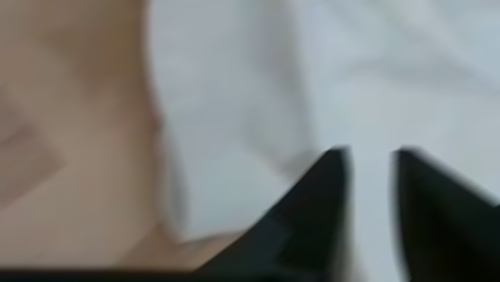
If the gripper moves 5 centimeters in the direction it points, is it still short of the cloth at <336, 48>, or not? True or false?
true
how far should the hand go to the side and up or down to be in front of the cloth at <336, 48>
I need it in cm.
left by 0.0 and up by 0.4
